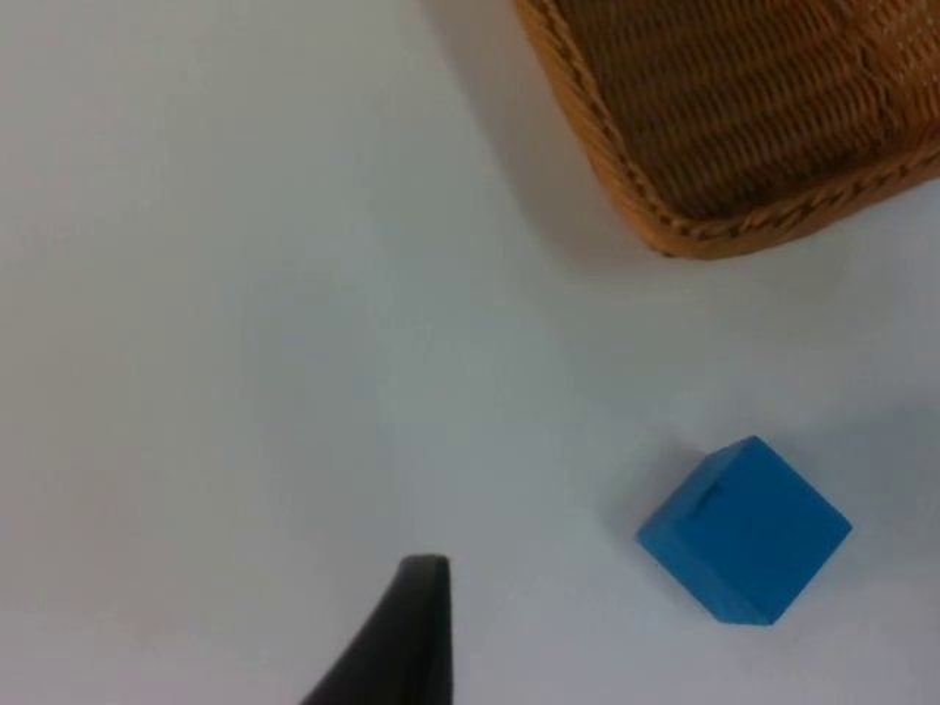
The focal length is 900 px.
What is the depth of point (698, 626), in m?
0.36
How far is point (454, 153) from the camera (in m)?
0.41
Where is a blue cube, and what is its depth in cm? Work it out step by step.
Pixel: (745, 532)
Endpoints: (690, 592), (800, 475)
Size in pixels = sqrt((800 - 690)^2 + (592 - 475)^2) = 161 px
True size ≈ 6.2 cm
Distance from the camera = focal length * true size / size in pixels = 900 * 6.2 / 161 = 34.7 cm
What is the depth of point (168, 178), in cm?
39.3
